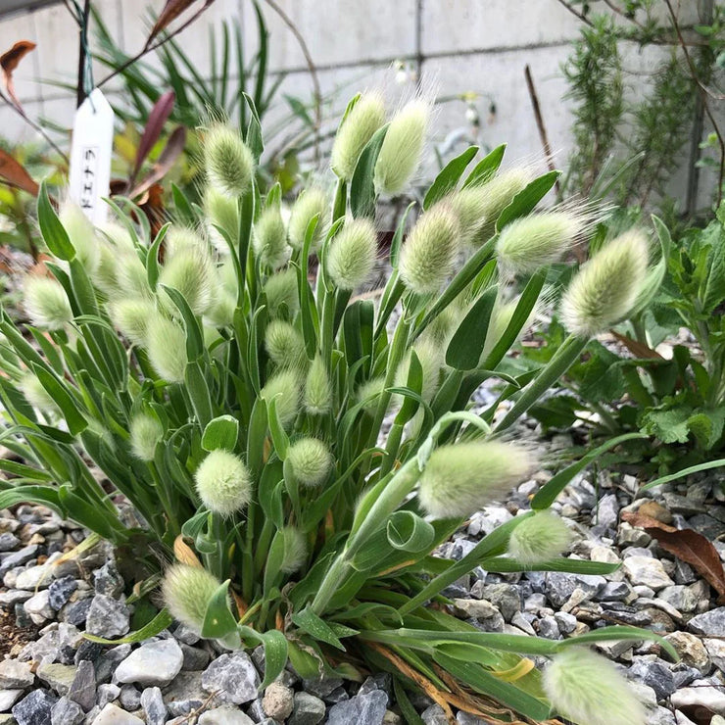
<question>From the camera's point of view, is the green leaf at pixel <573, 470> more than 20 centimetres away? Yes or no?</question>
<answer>Yes.</answer>
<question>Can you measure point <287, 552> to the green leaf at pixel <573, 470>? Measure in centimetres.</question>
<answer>11.0 centimetres.</answer>
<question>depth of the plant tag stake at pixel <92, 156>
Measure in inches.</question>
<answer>23.0 inches.</answer>
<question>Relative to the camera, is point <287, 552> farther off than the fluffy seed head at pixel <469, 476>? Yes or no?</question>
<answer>Yes.</answer>
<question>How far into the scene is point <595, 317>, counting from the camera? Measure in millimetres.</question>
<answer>346 millimetres.</answer>
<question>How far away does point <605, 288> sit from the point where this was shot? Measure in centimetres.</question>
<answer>34.1 centimetres.</answer>
